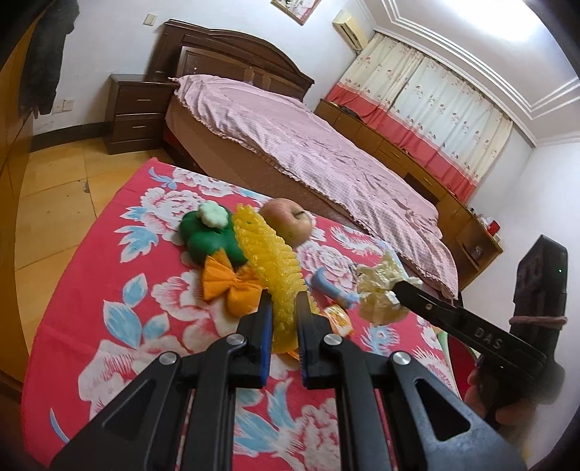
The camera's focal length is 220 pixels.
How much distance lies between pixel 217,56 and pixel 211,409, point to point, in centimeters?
Estimated: 206.6 cm.
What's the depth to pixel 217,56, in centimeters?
Roughly 129.9 cm.
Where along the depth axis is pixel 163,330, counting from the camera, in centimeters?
Maybe 15.9 cm.
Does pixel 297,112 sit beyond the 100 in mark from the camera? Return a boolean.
false
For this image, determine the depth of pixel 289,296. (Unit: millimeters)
Looks like 112 mm.
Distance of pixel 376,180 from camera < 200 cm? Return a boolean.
true
